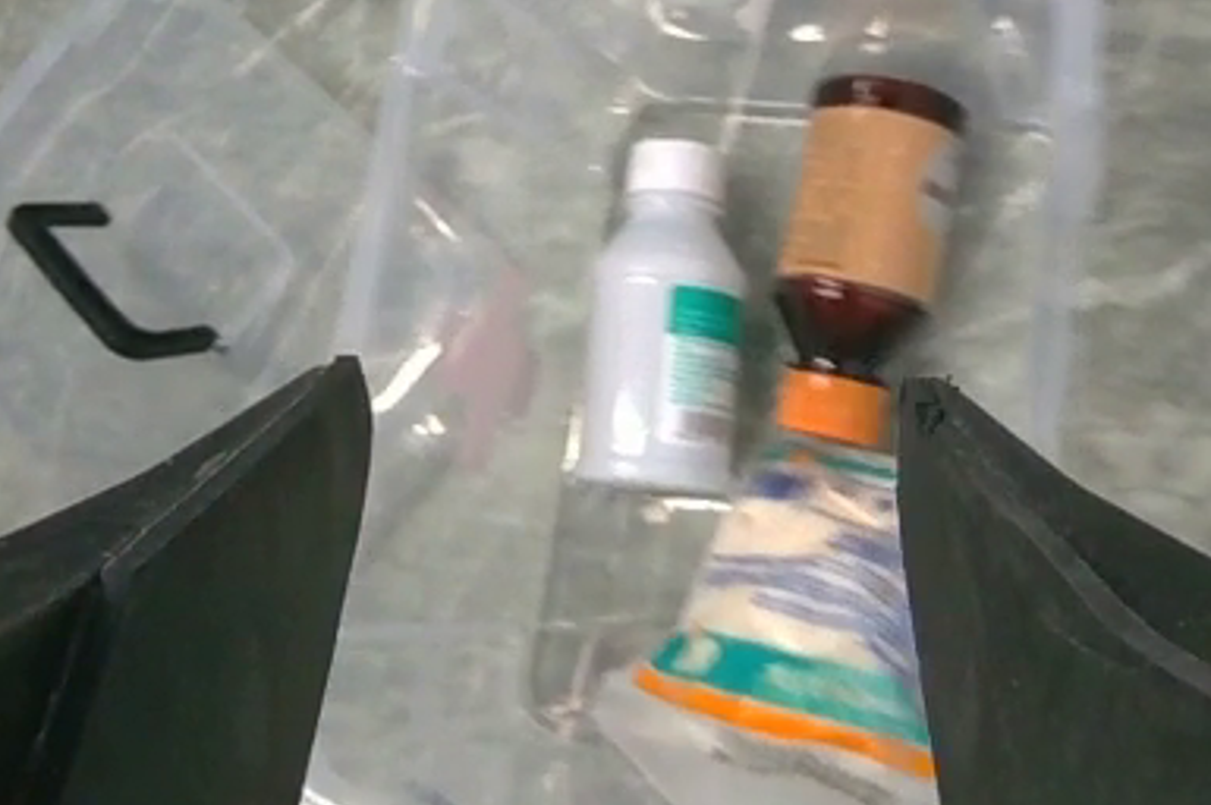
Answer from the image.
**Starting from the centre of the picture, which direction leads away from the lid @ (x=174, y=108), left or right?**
Right.

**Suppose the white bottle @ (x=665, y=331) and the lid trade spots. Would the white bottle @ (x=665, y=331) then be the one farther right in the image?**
No.

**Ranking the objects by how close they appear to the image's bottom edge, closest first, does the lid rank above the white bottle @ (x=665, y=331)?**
No.

